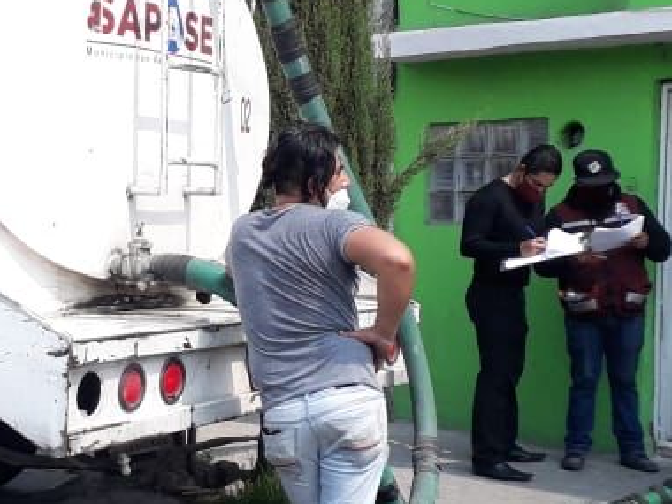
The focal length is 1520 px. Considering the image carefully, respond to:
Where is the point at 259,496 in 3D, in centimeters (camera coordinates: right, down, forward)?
(-36, 114, 711)

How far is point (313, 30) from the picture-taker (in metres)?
8.29

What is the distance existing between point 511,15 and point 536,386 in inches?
85.2

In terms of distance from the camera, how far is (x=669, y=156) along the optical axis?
878cm

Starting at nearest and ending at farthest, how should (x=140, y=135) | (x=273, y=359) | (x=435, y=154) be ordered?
(x=273, y=359)
(x=140, y=135)
(x=435, y=154)

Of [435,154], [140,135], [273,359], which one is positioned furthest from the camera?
[435,154]

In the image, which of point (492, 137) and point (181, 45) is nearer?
point (181, 45)

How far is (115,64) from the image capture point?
5.53 metres

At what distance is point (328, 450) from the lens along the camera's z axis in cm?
478

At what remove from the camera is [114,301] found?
5671mm

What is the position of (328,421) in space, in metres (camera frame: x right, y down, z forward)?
(-0.03, 0.52, 4.73)

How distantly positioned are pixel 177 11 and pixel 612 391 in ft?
12.0

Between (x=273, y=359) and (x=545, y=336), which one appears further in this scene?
(x=545, y=336)

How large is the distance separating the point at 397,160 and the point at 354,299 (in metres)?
4.72

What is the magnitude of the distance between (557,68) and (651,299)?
1.42 metres

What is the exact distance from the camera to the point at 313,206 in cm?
490

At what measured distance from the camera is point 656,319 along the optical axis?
8.73 metres

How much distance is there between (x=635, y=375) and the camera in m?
8.50

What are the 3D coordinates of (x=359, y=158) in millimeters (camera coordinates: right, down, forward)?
(121, -498, 8210)

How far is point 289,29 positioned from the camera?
5.83 metres

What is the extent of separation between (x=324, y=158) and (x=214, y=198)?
55.1 inches

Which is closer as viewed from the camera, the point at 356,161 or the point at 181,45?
the point at 181,45

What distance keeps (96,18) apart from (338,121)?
9.61ft
